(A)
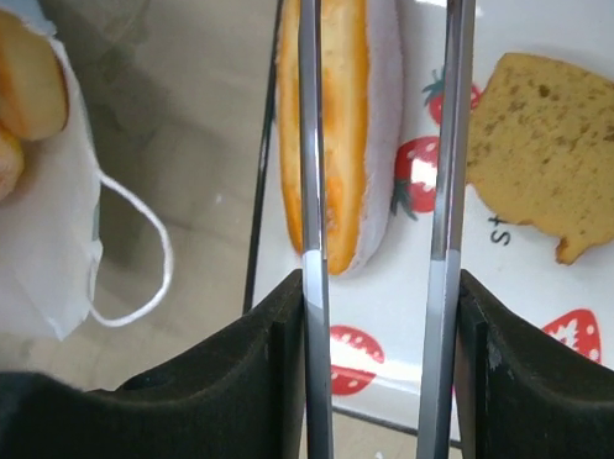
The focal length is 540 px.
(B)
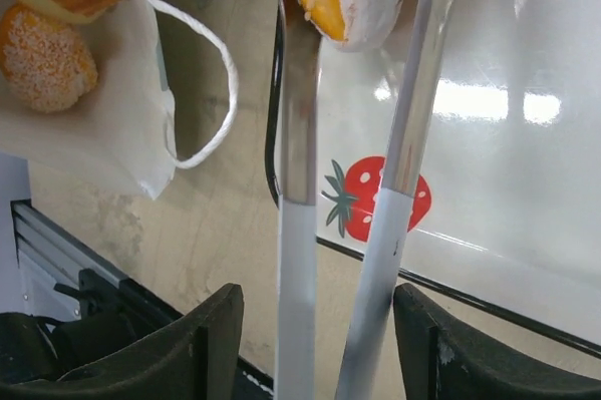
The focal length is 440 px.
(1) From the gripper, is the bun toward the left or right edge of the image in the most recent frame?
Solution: left
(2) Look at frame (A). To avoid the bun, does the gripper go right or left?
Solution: right
